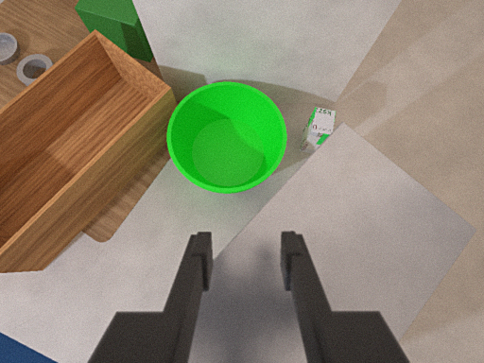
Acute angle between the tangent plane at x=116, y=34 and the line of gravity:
0 deg
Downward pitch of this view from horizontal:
75 deg
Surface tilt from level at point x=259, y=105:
78 deg
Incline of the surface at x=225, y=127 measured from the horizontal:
0 deg
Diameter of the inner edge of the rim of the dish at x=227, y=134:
5 inches
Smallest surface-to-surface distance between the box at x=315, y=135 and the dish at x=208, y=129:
1 inch
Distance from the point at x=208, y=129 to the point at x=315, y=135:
6 inches
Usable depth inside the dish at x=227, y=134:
2 inches
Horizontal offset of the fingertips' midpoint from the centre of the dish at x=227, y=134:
5 inches
